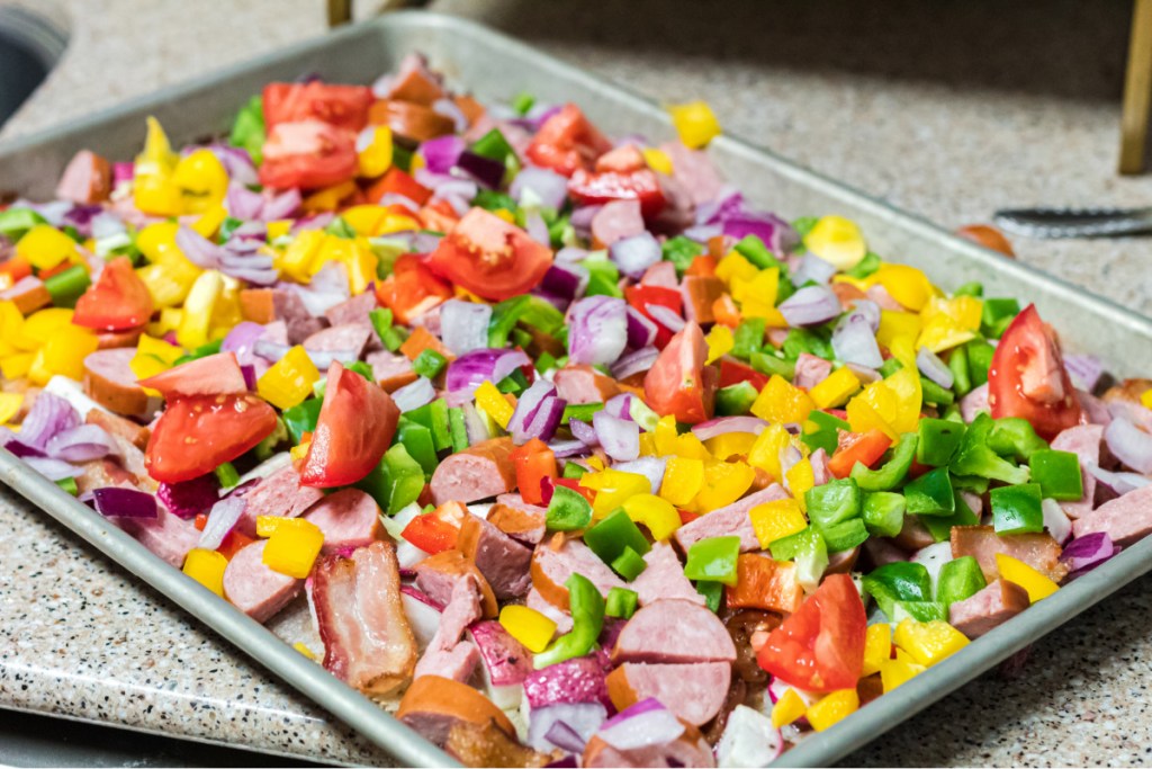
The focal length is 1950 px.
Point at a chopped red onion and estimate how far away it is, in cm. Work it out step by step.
Pixel: (596, 330)
Edges: (585, 363), (609, 296)
Size in pixels = sqrt((609 - 585)**2 + (363 - 296)**2) = 71 px
Real size ~ 2.9 cm
Depth = focal length * real size / size in pixels = 1950 * 2.9 / 71 = 79.6 cm
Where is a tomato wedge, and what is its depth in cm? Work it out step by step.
Pixel: (1033, 377)
Edges: (1016, 316), (1051, 439)
Size in pixels = sqrt((1051 - 1016)**2 + (439 - 316)**2) = 128 px
Real size ~ 5.2 cm
Depth = focal length * real size / size in pixels = 1950 * 5.2 / 128 = 79.2 cm
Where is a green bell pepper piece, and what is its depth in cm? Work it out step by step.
Pixel: (581, 624)
Edges: (554, 664), (593, 584)
Size in pixels = sqrt((593 - 554)**2 + (664 - 584)**2) = 89 px
Real size ~ 3.2 cm
Depth = focal length * real size / size in pixels = 1950 * 3.2 / 89 = 70.1 cm
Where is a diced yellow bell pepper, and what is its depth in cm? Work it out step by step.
Pixel: (928, 640)
Edges: (893, 636), (966, 644)
Size in pixels = sqrt((966 - 893)**2 + (644 - 636)**2) = 73 px
Real size ~ 2.6 cm
Depth = focal length * real size / size in pixels = 1950 * 2.6 / 73 = 69.5 cm
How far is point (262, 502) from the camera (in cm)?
75.5
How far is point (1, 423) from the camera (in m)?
0.82
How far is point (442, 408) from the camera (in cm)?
78.7
